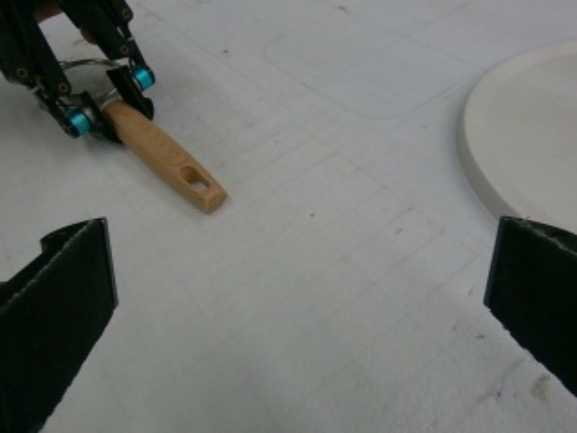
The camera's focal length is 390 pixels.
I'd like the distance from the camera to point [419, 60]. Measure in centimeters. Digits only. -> 29.7
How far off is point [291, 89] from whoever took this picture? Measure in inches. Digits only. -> 11.3
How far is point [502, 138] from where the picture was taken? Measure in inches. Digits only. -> 8.8
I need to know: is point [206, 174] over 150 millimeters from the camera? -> Yep
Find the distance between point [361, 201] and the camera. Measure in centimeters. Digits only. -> 21.4
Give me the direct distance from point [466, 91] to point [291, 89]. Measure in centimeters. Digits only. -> 11.8
